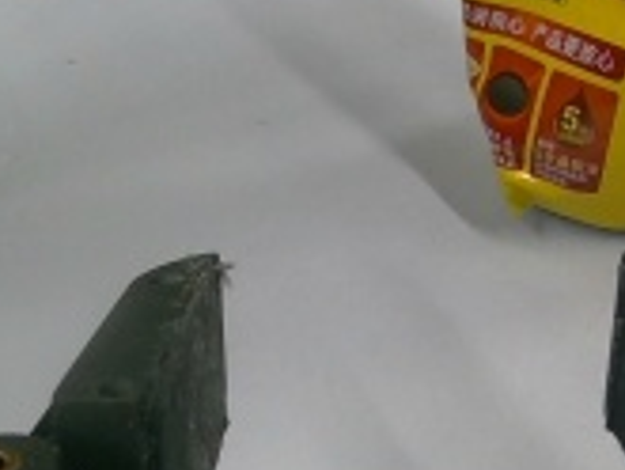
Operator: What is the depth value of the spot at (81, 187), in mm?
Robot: 246
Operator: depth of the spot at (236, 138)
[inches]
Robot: 9.8
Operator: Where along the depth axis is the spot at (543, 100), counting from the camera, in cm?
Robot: 17.6
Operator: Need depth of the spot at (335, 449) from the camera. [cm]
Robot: 17.1
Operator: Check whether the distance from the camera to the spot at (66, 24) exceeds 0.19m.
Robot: Yes
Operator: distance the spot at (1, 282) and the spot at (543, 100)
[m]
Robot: 0.148
